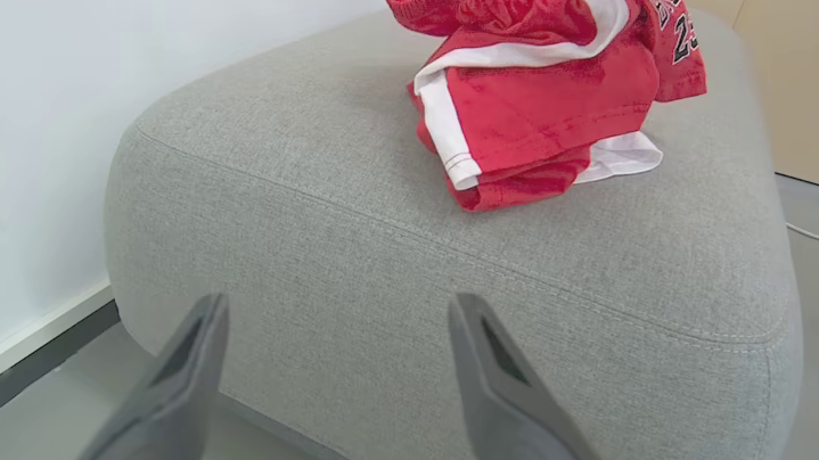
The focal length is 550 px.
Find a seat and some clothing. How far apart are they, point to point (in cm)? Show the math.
Seat: at (517, 292), depth ≈ 34.6 cm
Clothing: at (529, 85), depth ≈ 35.0 cm
Gap in the image plane ≈ 13.4 cm
Depth gap = 35.0 - 34.6 = 0.4 cm
Straight-line distance = sqrt(gap in the image plane^2 + depth gap^2) = sqrt(13.4^2 + 0.4^2) = 13.4 cm
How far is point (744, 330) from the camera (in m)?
0.32
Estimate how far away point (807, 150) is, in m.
1.22
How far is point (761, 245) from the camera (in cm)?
36.9
